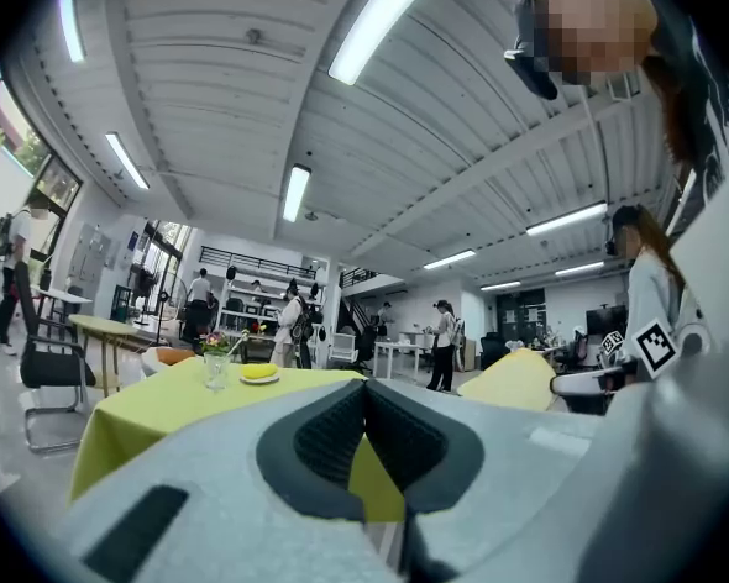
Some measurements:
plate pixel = (261, 381)
